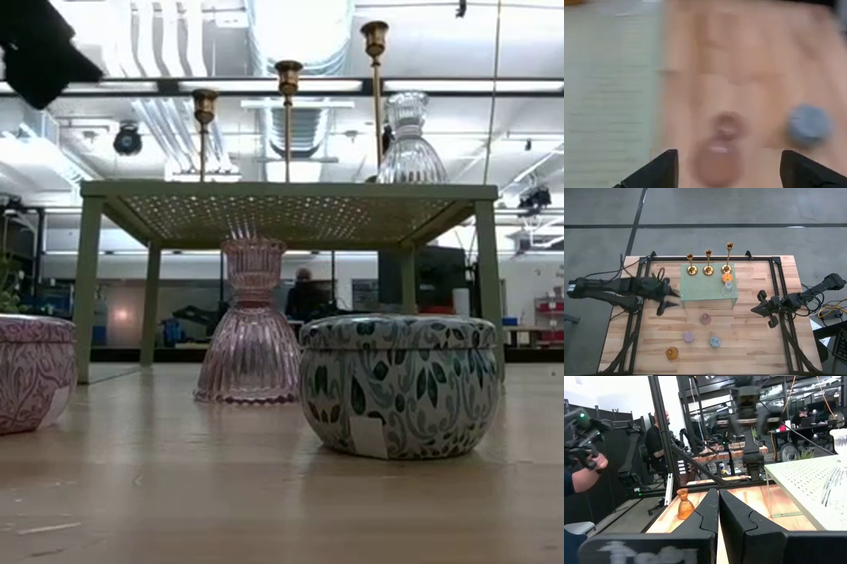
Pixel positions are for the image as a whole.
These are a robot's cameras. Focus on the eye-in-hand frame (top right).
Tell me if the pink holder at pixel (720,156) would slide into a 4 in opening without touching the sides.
Yes.
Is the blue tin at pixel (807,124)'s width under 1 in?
No.
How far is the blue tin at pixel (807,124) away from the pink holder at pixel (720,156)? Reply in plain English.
The distance separating the blue tin at pixel (807,124) and the pink holder at pixel (720,156) is roughly 5.1 in.
